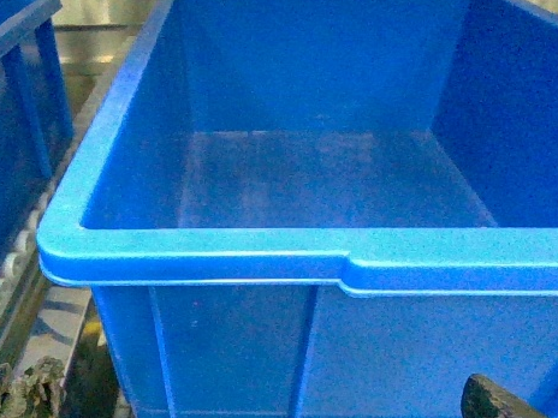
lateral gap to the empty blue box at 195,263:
Left 16 millimeters.
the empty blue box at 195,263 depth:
170 millimeters.
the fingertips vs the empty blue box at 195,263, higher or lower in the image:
Lower.
